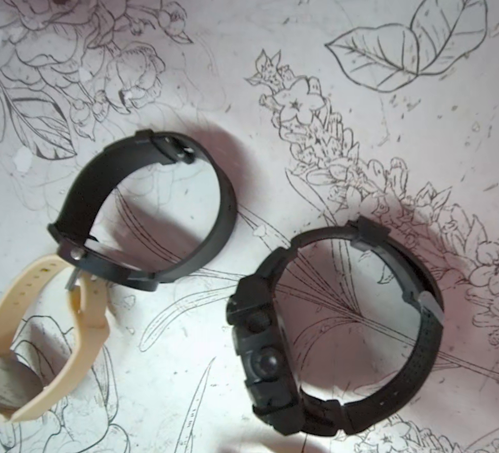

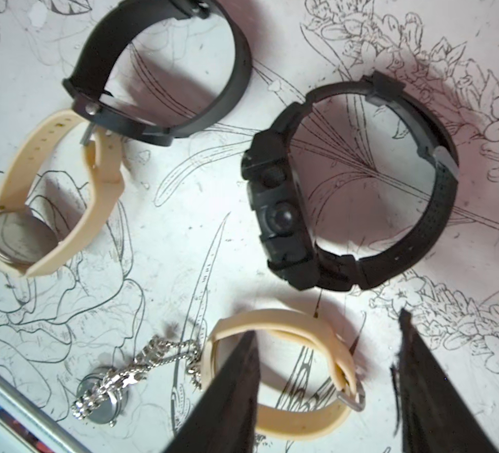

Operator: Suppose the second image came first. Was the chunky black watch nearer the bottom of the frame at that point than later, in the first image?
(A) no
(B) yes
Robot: A
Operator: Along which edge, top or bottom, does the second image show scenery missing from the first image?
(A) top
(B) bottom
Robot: B
